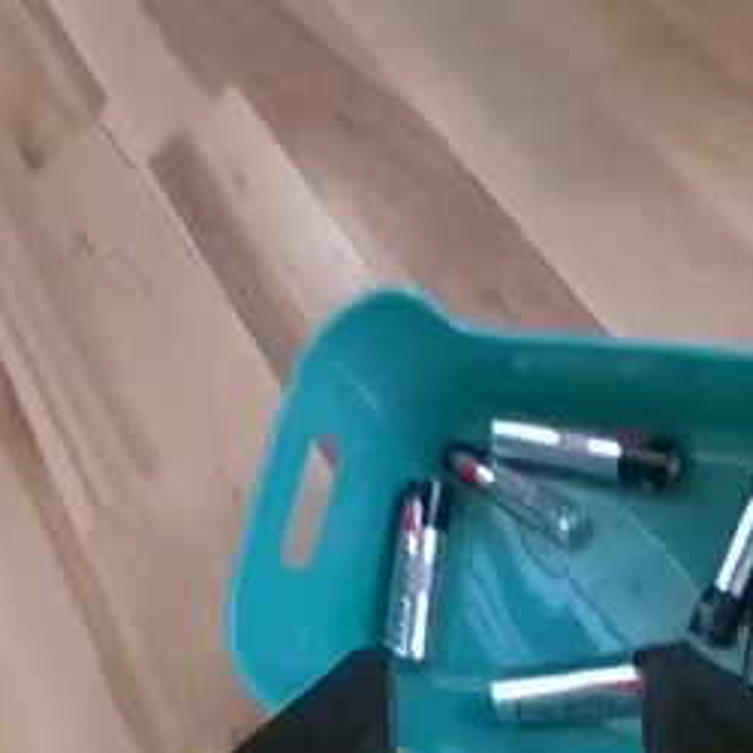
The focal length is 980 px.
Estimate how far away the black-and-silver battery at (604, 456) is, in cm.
26.3
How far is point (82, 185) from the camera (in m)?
0.38
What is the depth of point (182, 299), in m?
0.34
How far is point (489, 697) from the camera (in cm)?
25.5
